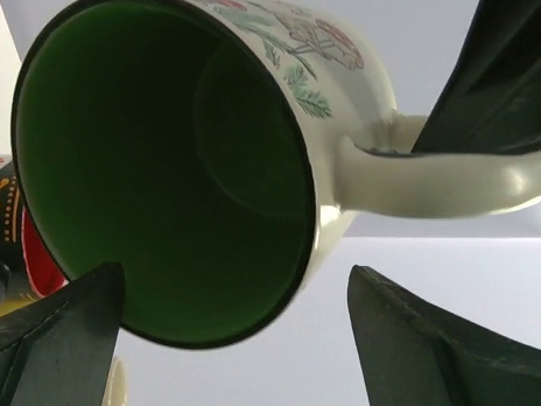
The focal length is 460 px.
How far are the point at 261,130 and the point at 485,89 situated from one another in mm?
84

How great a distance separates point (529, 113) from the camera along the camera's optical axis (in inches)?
4.76

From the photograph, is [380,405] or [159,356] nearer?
[380,405]

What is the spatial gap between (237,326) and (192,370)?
608 mm

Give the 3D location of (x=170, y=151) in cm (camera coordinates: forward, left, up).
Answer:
(19.0, 4.2, 2.2)

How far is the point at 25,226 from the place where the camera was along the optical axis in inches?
10.78

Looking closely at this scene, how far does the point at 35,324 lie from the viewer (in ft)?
0.283

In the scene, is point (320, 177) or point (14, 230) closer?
point (320, 177)

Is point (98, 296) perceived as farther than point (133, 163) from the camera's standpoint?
No

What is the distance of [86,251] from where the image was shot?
15.7 cm

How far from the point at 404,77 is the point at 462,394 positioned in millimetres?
598

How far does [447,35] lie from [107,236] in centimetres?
54.0

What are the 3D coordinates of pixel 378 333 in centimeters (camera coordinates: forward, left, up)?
(11.5, -2.7, -3.2)

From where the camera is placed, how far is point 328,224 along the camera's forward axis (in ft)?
0.382

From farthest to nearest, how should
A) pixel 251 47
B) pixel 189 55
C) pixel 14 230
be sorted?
1. pixel 14 230
2. pixel 189 55
3. pixel 251 47

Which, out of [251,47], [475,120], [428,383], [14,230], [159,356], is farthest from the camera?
[159,356]

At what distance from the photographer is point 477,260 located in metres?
0.883

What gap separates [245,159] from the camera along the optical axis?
19.8 centimetres

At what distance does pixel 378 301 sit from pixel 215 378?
0.635m

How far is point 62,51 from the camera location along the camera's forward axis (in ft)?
0.415

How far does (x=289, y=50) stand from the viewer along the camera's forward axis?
11.8 centimetres

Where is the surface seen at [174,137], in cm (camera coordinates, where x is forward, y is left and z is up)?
(19.0, 4.0, 2.7)

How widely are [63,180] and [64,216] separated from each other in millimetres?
12
